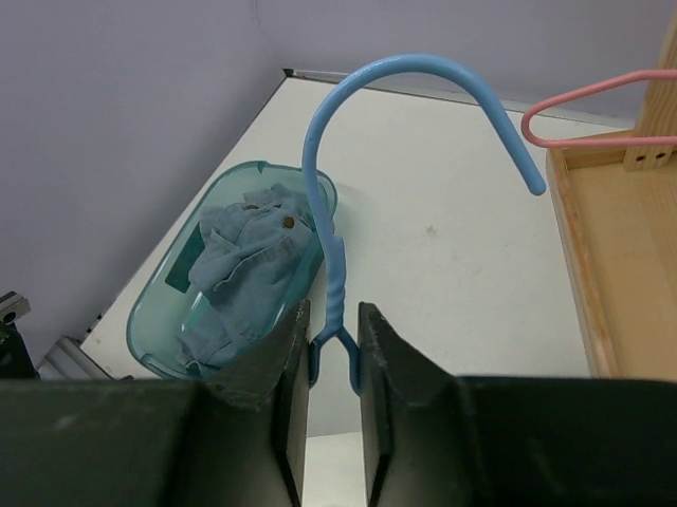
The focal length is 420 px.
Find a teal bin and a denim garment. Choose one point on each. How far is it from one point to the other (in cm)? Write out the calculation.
Teal bin: at (170, 303), depth ≈ 67.2 cm
Denim garment: at (257, 238), depth ≈ 57.6 cm
Difference across the image ≈ 18.9 cm
Depth difference = 67.2 − 57.6 = 9.6 cm
Total distance = √(difference across the image² + depth difference²) = √(18.9² + 9.6²) = 21.2 cm
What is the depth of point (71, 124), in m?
0.667
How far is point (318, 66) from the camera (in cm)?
92.0
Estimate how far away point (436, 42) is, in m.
0.707
